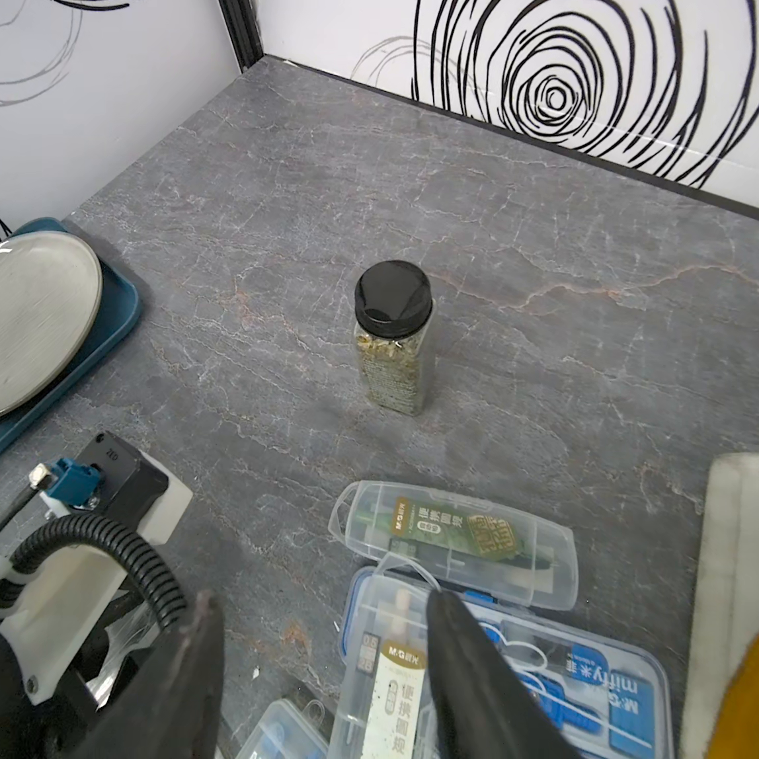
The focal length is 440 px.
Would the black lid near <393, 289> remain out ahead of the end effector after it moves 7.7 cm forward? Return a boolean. True
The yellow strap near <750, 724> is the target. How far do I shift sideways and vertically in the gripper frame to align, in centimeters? right by 16.4; down by 10.6
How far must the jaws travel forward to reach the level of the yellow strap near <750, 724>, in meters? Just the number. 0.034
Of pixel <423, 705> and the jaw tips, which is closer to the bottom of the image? Pixel <423, 705>
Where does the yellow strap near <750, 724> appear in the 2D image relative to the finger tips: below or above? Below
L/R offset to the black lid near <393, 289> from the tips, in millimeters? right by 35
